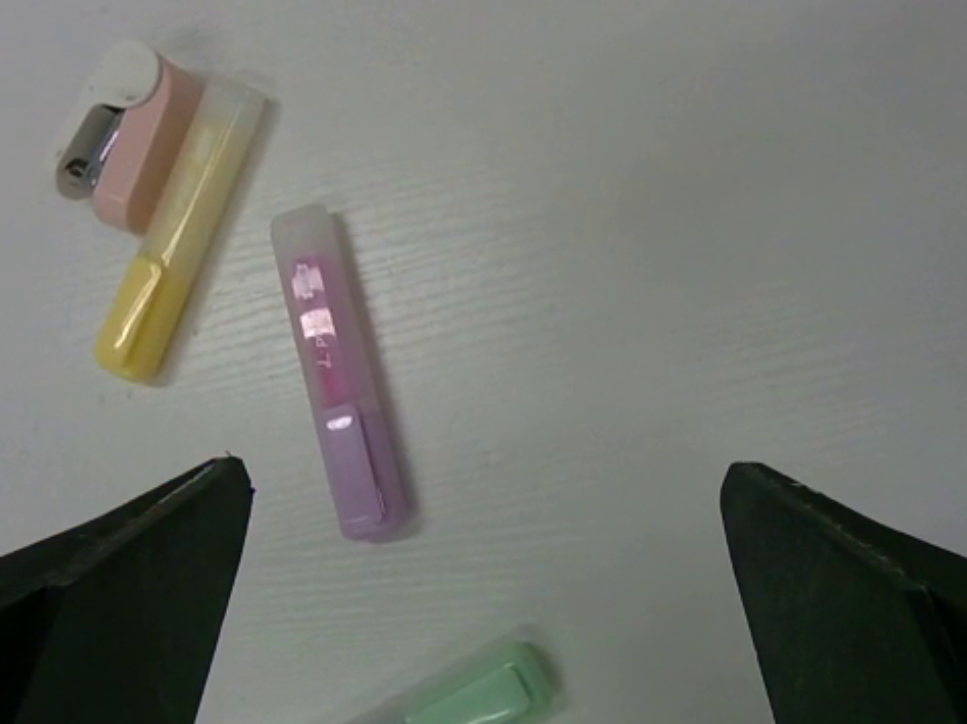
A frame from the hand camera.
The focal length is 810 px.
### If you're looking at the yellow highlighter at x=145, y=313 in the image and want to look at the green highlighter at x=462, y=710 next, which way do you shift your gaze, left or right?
right

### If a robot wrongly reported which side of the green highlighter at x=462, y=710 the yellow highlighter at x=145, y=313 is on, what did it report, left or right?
right

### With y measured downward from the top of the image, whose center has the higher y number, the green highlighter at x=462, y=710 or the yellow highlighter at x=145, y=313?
the green highlighter

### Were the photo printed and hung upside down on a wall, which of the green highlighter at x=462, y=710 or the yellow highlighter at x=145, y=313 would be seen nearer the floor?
the yellow highlighter

